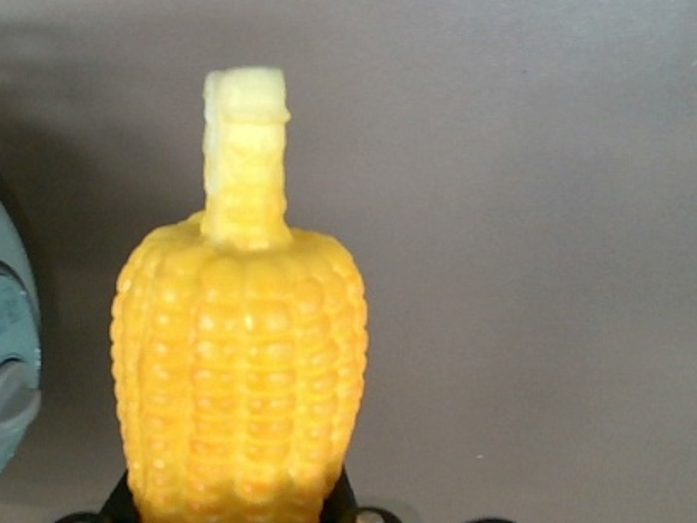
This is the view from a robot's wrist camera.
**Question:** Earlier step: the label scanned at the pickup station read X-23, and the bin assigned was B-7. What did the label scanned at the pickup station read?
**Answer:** The scanned label read X-23.

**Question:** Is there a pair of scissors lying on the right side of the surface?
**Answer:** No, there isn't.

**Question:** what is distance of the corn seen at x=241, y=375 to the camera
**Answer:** 109 mm

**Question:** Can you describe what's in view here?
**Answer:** A yellow object textured like an ear of corn, with a paler narrow stem pointing up, stands out against a plain grey surface. Part of a blue-green object with a grey piece shows at the left edge. Some dark parts are visible along the bottom.

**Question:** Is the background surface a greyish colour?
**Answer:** Yes, it's grey.

